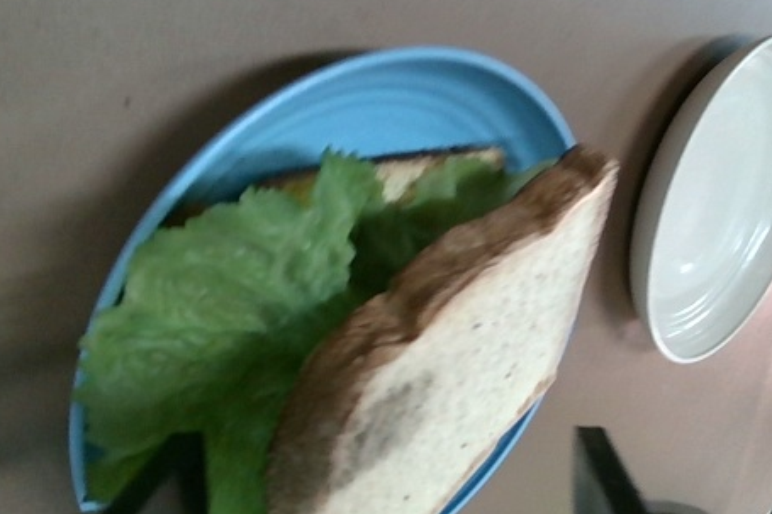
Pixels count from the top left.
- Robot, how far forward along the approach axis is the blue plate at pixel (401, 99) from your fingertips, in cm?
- 5.2 centimetres
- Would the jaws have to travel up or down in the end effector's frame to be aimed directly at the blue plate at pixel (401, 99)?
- up
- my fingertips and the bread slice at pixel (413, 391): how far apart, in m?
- 0.017 metres
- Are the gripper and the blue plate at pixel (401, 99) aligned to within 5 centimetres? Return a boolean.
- false
